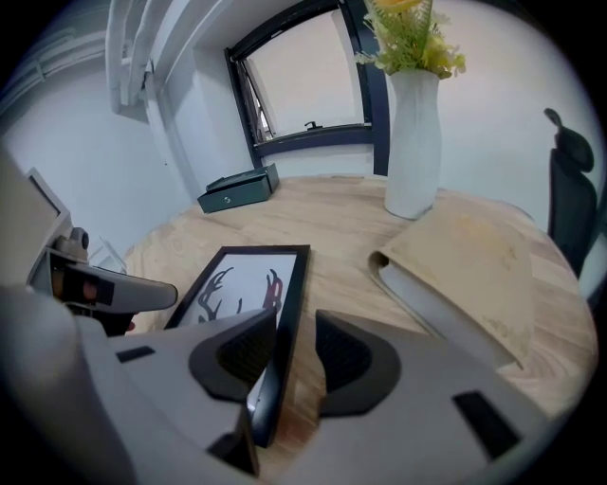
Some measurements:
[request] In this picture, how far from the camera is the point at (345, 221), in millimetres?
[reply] I'd estimate 245 millimetres.
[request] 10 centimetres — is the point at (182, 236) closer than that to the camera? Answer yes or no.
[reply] no
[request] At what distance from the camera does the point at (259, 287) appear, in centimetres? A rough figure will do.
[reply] 15 centimetres or so.
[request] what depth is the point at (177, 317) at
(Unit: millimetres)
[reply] 129 millimetres from the camera.
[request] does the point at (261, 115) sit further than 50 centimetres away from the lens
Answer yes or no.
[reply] yes
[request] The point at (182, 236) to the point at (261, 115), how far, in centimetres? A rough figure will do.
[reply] It comes to 112 centimetres.
